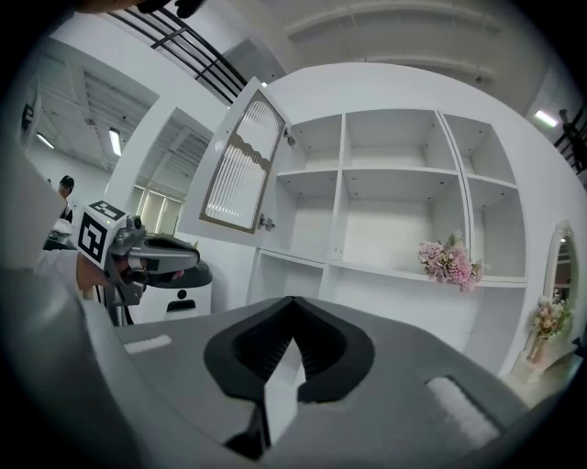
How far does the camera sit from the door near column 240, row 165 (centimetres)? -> 41.2
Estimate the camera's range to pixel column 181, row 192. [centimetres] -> 406.9
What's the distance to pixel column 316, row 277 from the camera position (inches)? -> 24.9
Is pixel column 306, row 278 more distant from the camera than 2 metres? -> no
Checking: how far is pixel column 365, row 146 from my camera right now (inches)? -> 24.3
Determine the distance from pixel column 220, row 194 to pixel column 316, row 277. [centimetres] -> 52.5
